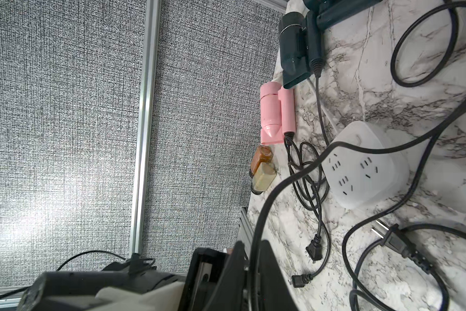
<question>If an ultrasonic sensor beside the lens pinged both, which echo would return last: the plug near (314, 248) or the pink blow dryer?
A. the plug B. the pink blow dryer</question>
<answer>B</answer>
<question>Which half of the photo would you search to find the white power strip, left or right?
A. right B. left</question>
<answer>A</answer>
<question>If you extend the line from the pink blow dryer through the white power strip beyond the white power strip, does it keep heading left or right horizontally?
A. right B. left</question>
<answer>A</answer>
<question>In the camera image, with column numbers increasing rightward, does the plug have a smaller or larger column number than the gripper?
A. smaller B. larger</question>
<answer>B</answer>
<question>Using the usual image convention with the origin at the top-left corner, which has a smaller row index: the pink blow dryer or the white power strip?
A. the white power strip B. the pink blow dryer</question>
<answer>B</answer>
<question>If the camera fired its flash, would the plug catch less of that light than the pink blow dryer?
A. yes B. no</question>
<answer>B</answer>
